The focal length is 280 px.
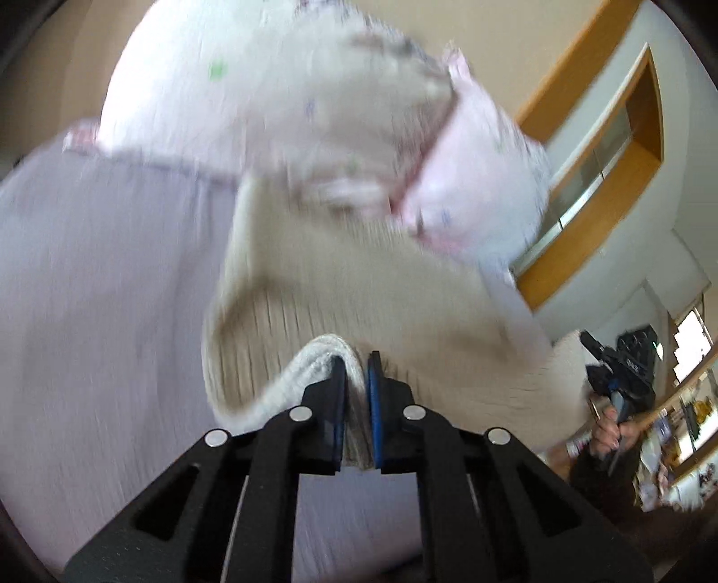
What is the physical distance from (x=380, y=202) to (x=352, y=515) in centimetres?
40.3

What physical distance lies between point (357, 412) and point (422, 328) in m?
0.209

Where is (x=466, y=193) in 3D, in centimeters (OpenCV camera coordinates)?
(20.8, -19.2, 45.8)

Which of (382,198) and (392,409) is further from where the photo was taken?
(382,198)

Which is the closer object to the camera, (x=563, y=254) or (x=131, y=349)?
(x=131, y=349)

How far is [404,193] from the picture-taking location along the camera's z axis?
46.9 centimetres

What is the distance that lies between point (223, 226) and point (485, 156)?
46.3cm

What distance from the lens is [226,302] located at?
0.181 metres

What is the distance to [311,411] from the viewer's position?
0.081m

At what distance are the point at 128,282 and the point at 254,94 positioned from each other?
0.238 m

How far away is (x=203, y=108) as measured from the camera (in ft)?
0.711

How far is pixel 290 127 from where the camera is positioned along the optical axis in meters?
0.276

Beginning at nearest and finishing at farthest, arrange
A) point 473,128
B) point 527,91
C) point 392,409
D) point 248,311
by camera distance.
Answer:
point 392,409
point 248,311
point 473,128
point 527,91

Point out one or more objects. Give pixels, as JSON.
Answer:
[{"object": "cream cable-knit sweater", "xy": [359, 278]}, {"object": "lilac bed sheet", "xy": [98, 287]}]

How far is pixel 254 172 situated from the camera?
0.989ft

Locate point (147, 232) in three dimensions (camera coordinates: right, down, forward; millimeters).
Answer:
(-178, -54, 181)

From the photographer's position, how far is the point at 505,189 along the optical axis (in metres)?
0.467

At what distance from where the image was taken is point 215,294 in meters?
0.189
